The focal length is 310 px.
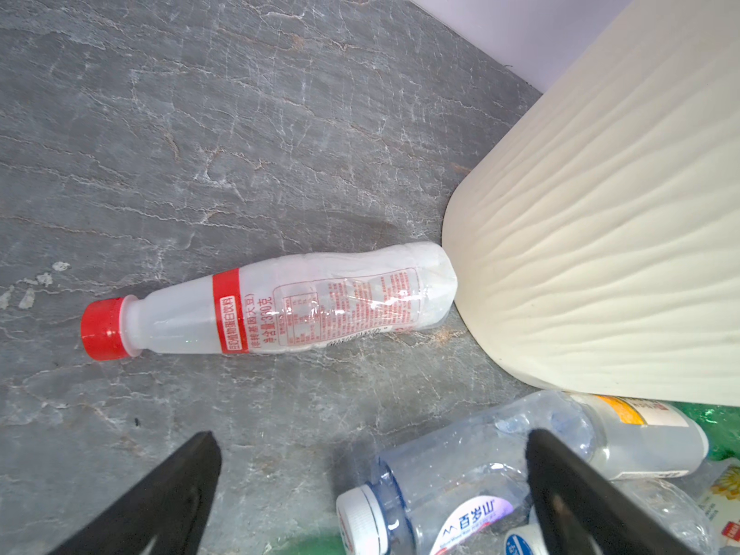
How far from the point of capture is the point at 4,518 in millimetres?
144

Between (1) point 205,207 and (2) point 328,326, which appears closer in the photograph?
(2) point 328,326

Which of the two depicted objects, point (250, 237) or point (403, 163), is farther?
point (403, 163)

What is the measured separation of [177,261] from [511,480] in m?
0.246

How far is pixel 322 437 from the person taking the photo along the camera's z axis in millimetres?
205

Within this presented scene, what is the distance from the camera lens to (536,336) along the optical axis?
21.4cm

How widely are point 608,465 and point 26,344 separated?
1.208 ft

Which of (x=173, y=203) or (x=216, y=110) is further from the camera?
(x=216, y=110)

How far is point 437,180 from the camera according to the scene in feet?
1.013

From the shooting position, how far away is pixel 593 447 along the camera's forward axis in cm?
22.3

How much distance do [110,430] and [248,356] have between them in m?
0.076

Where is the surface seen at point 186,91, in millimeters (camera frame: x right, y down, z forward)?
(-140, -132, 234)

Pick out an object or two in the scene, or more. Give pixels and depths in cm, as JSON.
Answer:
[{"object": "bin", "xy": [637, 241], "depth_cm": 14.2}, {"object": "red cap", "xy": [104, 329], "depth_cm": 15.3}]

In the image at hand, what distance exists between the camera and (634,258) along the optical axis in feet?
0.475

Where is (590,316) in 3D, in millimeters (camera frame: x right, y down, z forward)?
(122, 20, 174)

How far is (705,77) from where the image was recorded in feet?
0.377

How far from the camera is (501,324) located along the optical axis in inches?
9.25

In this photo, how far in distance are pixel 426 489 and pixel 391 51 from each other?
0.375 metres
